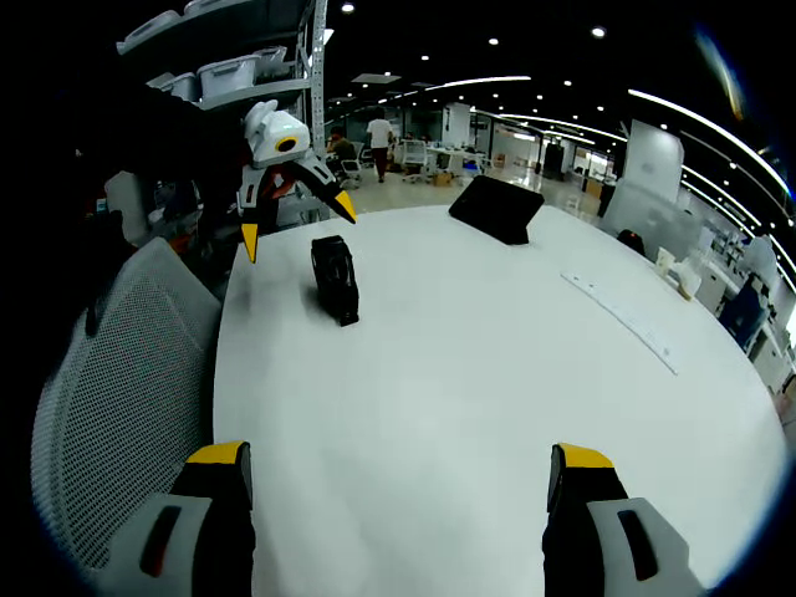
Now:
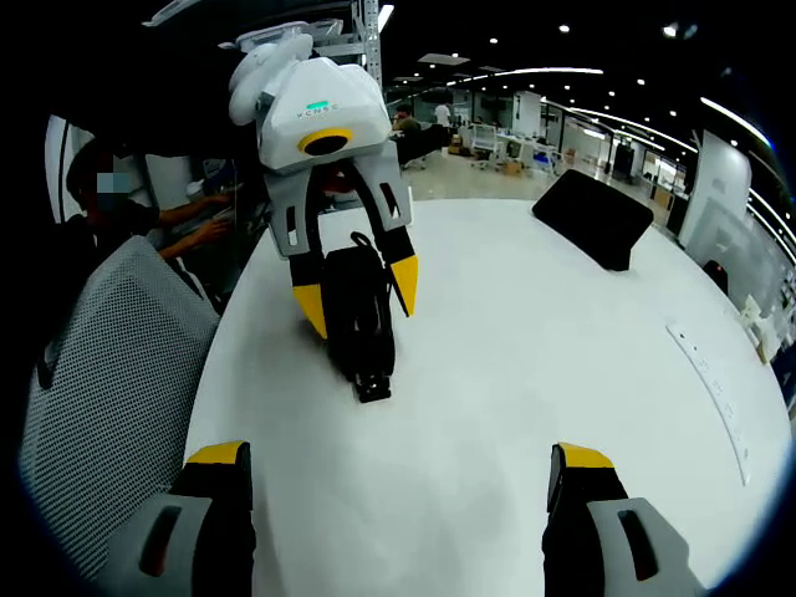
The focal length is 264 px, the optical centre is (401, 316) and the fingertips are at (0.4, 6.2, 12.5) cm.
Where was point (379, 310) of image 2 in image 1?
[348, 268]
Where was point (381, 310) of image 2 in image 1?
[349, 268]
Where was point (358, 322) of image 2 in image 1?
[338, 270]
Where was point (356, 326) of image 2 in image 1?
[337, 273]
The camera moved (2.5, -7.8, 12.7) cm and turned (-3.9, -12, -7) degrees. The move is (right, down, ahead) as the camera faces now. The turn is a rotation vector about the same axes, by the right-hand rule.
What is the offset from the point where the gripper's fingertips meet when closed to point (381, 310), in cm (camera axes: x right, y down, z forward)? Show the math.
Same point in image 1: (349, 268)
Lens distortion: small
Without the rotation = (349, 268) rotated by (3.9, 12, 7) degrees = (412, 247)
Shift in y = 247 - 310 = -63 px
Pixels from centre = 247 - 316 = -69 px
Depth = (focal length * move down - pixels from centre * move ahead) / shift = (264 * (-7.8) - (-69) * 12.7) / (-63) = (-2059.2 - (-876.3)) / (-63) = -1182.9 / (-63) = 18.8 cm
Right of the camera = (x - centre x) * depth / focal length = (381 - 401) * 18.8 / 264 = -1.4 cm
Down from the camera = (y - centre y) * depth / focal length = (310 - 316) * 18.8 / 264 = -0.4 cm
Offset = (right, down, depth) - fingertips = (-1.4, -0.4, 18.8) - (0.4, 6.2, 12.5) = (-1.8, -6.6, 6.3) cm
Between the fingers? no
